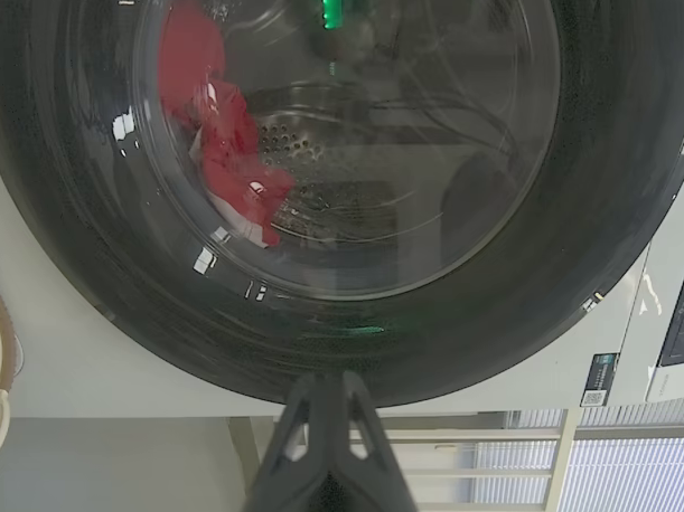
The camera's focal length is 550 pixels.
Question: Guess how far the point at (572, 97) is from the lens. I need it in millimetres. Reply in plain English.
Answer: Maybe 364 mm.

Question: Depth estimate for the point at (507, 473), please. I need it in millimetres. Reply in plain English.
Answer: Estimated at 1523 mm.

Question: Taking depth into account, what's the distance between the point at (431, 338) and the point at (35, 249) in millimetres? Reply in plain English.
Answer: Just about 340 mm.

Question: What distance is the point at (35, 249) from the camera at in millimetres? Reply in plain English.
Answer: The depth is 455 mm.

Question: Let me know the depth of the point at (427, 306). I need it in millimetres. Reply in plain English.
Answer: Its depth is about 434 mm.

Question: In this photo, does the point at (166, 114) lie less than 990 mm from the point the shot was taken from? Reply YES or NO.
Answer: YES.

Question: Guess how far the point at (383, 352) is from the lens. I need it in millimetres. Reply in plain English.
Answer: Roughly 444 mm from the viewpoint.

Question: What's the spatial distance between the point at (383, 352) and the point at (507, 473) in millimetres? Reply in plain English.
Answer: Around 1284 mm.

